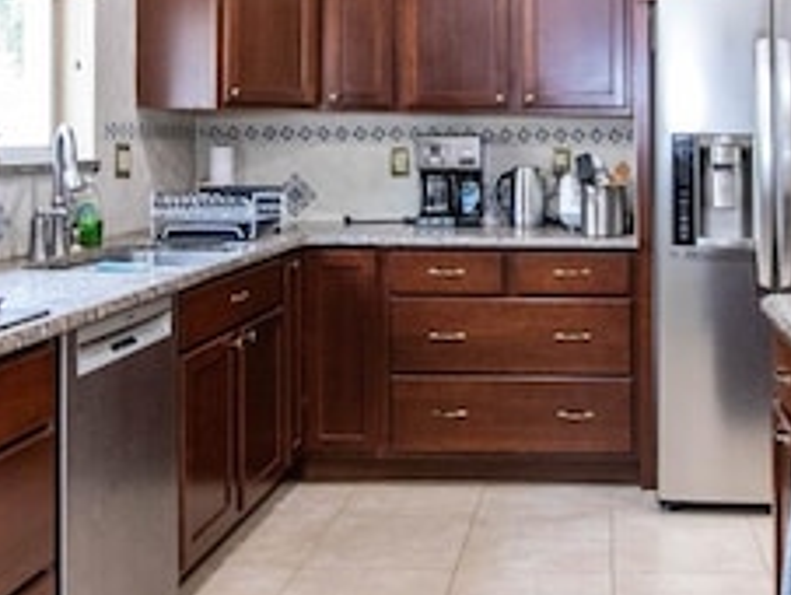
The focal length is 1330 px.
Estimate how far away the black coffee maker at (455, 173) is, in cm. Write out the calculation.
Edges: (451, 132), (451, 224)
Actual size ≈ 36.7 cm
Size in the image = 224 - 132 = 92 px
Distance = focal length · actual size / size in the image = 1330 · 36.7 / 92 = 530.6 cm
